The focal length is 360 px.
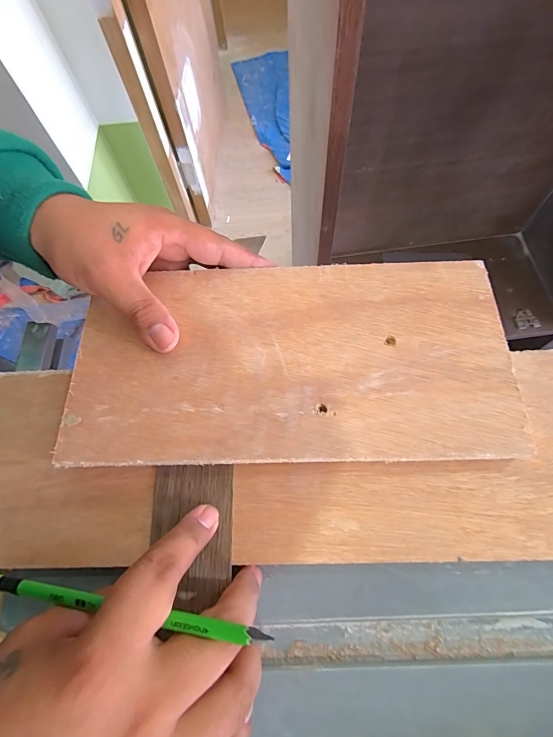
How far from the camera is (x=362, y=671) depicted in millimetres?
199

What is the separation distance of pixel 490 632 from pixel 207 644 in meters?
0.17

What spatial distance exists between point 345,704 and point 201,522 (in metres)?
0.12

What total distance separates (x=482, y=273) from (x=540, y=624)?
22.2 centimetres

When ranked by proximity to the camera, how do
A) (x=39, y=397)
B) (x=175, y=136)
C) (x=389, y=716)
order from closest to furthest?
(x=389, y=716) → (x=39, y=397) → (x=175, y=136)

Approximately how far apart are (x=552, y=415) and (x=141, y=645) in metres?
0.26

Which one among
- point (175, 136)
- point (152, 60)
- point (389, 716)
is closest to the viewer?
point (389, 716)

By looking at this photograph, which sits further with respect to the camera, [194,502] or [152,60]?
[152,60]

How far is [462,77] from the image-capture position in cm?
60.3

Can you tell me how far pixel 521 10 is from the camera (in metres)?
0.53

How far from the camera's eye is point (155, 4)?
83.2 cm

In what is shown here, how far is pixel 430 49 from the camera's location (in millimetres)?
549

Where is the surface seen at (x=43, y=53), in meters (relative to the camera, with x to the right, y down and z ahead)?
(-0.534, -0.722, 0.817)

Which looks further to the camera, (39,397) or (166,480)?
(39,397)

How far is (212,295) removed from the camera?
0.25m

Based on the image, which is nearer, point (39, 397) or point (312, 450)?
point (312, 450)

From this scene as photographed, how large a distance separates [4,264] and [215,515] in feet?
5.16

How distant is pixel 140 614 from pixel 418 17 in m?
0.74

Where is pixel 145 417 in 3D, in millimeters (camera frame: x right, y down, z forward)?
(-81, 30, 219)

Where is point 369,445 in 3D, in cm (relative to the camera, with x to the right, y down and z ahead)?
(5.4, 4.5, 20.8)

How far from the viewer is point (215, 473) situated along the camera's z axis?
0.731ft

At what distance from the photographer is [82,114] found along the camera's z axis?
0.91 m

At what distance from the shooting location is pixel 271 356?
232 mm
